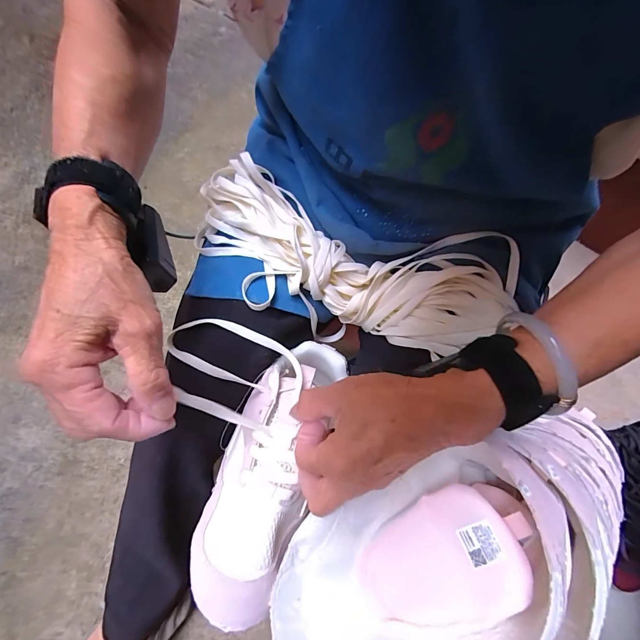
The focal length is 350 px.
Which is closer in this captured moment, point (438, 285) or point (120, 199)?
point (120, 199)

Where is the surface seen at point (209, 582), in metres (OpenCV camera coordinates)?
(-0.076, 0.180, 0.243)

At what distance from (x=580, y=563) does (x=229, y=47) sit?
131.1 centimetres

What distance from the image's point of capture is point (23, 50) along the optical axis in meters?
1.041

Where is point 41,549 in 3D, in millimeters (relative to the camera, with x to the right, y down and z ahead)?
(-439, 362, 558)

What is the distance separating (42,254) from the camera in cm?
79.1

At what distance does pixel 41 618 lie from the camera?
526 mm

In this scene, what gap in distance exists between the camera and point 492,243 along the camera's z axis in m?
0.337

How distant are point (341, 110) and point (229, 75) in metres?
0.978

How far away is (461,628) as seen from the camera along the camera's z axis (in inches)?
9.06

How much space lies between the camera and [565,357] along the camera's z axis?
0.200m

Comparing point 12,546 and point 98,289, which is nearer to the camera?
point 98,289

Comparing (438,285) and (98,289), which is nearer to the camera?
(98,289)

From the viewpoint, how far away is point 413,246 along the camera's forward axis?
35.1cm

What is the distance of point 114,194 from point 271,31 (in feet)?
0.562

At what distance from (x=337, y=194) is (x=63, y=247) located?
243 mm

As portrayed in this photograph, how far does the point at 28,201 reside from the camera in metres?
0.845

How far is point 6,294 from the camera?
737 millimetres

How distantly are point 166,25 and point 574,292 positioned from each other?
36.2 centimetres

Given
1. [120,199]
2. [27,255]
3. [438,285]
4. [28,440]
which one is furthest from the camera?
[27,255]

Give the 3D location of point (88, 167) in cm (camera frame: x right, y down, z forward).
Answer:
(-13.6, -9.0, 20.9)

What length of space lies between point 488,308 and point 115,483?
2.110 ft

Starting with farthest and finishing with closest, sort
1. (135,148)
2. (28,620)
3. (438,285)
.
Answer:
1. (28,620)
2. (438,285)
3. (135,148)
